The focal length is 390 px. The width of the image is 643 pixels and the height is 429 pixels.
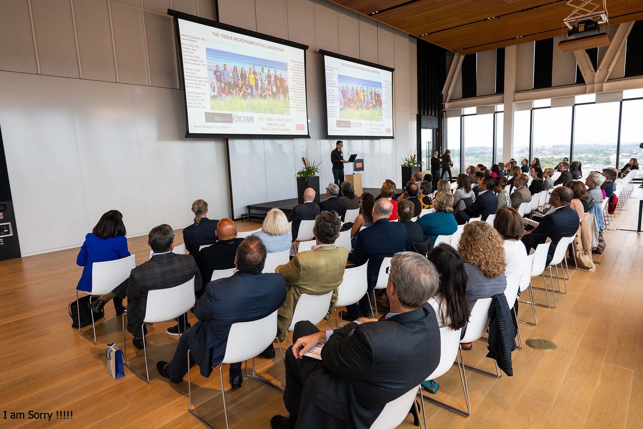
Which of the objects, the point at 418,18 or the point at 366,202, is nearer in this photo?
the point at 366,202

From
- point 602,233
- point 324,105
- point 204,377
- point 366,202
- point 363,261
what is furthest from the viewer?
point 324,105

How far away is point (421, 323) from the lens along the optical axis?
168 centimetres

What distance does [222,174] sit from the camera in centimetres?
991

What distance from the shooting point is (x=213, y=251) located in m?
3.53

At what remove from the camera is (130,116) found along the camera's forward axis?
8.18 m

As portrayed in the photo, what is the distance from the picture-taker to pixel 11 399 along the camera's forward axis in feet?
9.37

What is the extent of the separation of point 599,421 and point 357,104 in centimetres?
1179

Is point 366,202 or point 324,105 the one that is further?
point 324,105

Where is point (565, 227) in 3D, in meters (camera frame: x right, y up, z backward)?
(2.77, -0.14, -4.42)

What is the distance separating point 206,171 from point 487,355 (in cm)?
807

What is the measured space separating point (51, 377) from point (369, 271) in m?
2.84

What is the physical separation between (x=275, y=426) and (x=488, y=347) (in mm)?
1580

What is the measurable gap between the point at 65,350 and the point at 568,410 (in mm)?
4118

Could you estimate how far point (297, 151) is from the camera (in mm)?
11469

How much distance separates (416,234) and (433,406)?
1781 millimetres

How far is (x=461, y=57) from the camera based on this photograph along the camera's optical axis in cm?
1816

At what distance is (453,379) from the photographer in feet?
9.71

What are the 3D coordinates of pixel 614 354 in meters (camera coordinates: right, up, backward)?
(2.41, -1.16, -3.21)

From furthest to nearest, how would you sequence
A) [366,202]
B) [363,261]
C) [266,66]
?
1. [266,66]
2. [366,202]
3. [363,261]

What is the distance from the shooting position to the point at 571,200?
4.73 meters

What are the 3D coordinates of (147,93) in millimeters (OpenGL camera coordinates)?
(-3755, 2600, -8398)

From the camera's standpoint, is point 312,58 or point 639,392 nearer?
point 639,392
